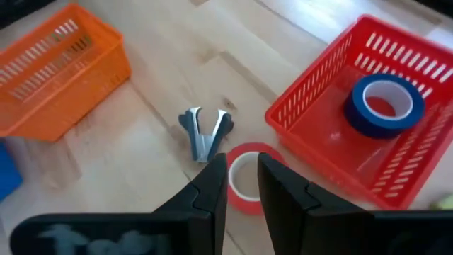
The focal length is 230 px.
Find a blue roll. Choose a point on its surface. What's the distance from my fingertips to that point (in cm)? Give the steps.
Where the fingertips would meet: pixel (247, 164), depth ≈ 10.9 cm
Blue roll: pixel (384, 86), depth ≈ 22.0 cm
Ahead = object depth − fingertip depth = 22.0 − 10.9 = 11.1 cm
Right of the fingertips ≈ 14.4 cm
Down from the fingertips ≈ -5.7 cm
Total distance = √(ahead² + right² + down²) = √(11.1² + 14.4² + (-5.7)²) = 19.1 cm
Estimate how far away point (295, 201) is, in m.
0.064
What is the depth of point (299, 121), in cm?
23.7
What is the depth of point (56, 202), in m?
0.233
